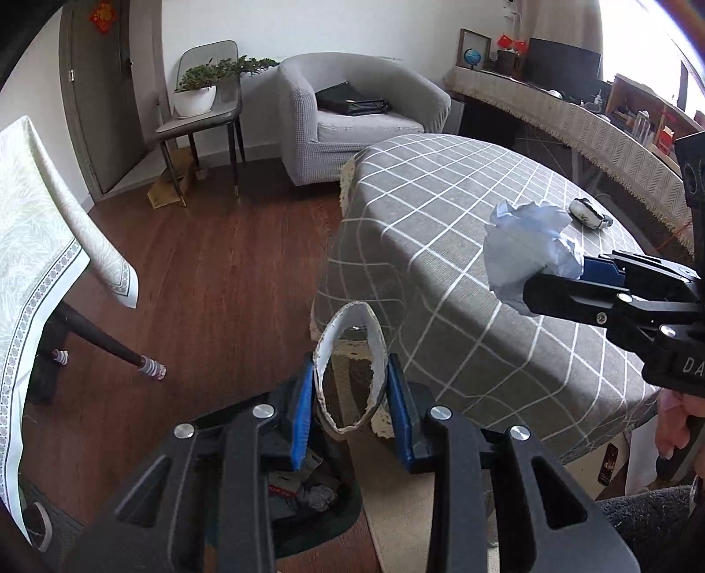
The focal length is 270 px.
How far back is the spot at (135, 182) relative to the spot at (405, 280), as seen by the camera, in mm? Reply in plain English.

Estimated 1205mm.

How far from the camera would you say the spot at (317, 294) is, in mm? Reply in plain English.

Its depth is about 324mm.

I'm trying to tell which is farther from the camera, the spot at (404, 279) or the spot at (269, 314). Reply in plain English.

The farther one is the spot at (269, 314).

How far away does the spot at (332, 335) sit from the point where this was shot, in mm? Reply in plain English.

Roughly 134mm from the viewpoint.

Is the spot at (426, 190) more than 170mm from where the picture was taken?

Yes.

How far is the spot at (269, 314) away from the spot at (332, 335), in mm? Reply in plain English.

roughly 670mm

